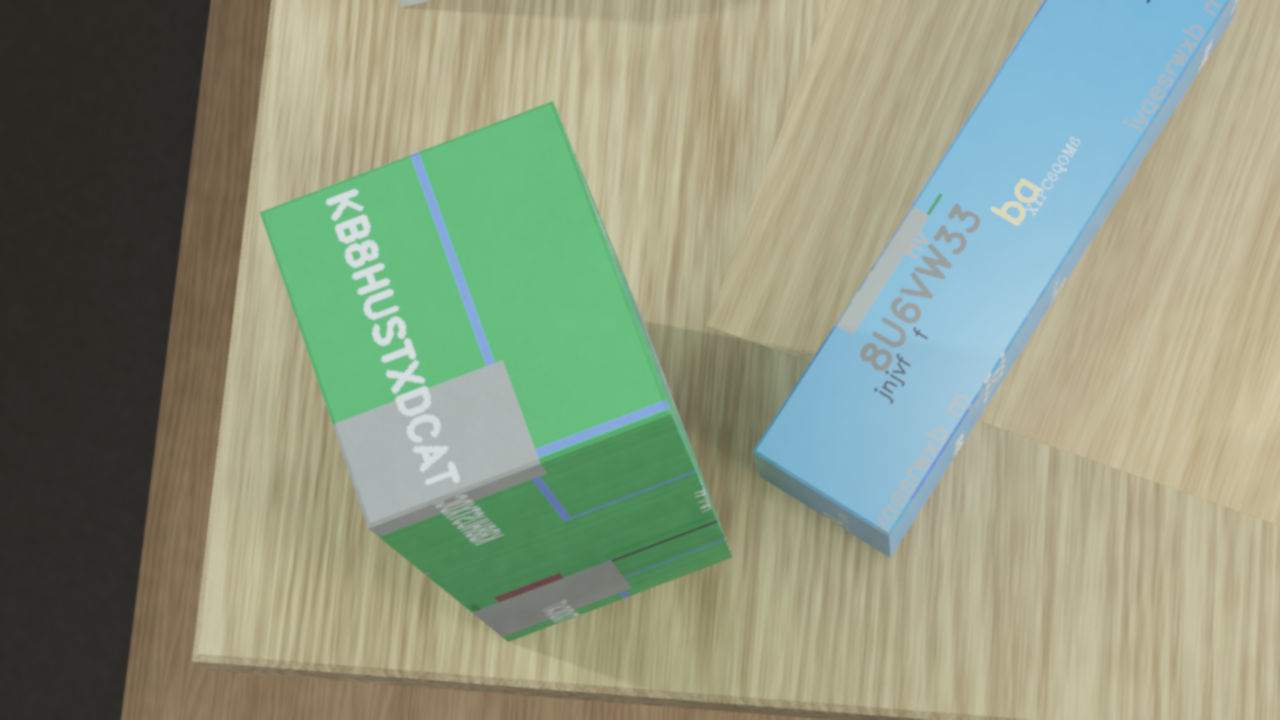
Comparing the box at (495, 377) with the point at (730, 191), the object at greater depth is the point at (730, 191).
The range from the camera to the point at (1049, 241) is 28.6in.
Measured point to point, the point at (782, 320) and the box at (495, 377) are 8.5in apart.
